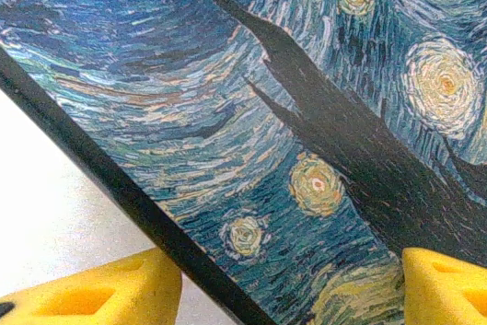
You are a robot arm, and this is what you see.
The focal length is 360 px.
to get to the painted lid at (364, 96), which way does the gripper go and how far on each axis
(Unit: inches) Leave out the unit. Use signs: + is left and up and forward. [-0.8, 1.6, 0.8]
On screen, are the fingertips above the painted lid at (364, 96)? no
